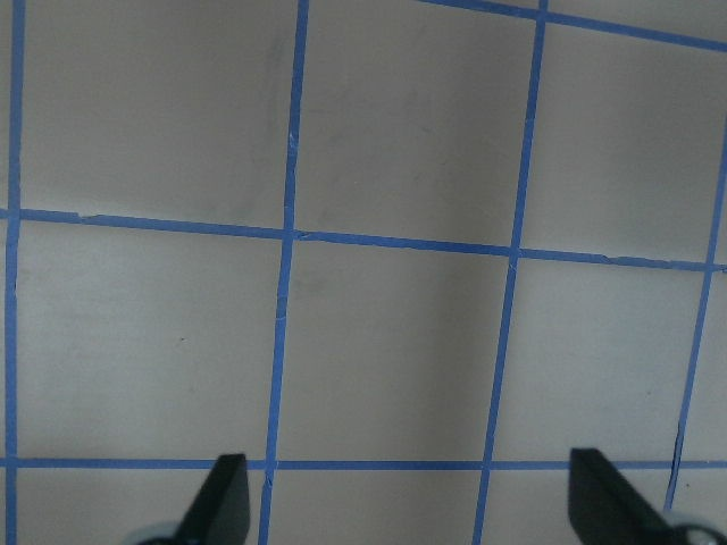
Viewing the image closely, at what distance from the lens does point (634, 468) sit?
23.48 inches

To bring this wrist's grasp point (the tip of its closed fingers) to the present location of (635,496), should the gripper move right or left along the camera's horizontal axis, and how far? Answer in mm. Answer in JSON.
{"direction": "right", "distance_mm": 49}

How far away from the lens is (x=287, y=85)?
48.6 centimetres

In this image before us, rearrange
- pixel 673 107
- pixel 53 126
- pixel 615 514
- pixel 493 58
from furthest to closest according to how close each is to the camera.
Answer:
pixel 673 107
pixel 493 58
pixel 53 126
pixel 615 514

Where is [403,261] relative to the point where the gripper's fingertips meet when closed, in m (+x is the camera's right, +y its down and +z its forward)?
(0.026, -0.070, 0.365)

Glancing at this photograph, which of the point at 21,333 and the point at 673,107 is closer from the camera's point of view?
the point at 21,333

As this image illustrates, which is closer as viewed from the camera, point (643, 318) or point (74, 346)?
point (74, 346)

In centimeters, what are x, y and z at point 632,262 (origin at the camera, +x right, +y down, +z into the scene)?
(28.6, -1.2, 56.4)

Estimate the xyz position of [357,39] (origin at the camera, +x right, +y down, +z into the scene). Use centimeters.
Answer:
(-0.7, -21.9, 49.1)

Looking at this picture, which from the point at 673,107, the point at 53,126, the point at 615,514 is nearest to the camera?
the point at 615,514

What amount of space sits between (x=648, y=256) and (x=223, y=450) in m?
0.486

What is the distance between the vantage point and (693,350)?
589mm

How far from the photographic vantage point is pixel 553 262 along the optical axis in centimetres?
55.1

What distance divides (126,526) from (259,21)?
495 mm

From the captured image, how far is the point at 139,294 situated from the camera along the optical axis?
0.488 m

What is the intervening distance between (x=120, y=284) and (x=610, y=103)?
0.513m

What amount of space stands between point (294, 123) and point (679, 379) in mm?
504

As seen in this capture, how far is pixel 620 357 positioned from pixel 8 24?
0.668m

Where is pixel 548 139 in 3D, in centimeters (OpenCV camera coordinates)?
(18.5, -13.7, 53.3)

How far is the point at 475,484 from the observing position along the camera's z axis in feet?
1.862

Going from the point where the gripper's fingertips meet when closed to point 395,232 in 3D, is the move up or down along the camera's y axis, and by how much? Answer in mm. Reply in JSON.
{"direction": "up", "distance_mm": 99}

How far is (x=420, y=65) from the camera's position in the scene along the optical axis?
503mm

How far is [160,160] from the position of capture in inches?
18.76

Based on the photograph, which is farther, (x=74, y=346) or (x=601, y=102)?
(x=601, y=102)

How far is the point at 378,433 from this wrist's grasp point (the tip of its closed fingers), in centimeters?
39.7

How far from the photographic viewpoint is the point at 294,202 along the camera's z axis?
1.642ft

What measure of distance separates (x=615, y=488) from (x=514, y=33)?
494mm
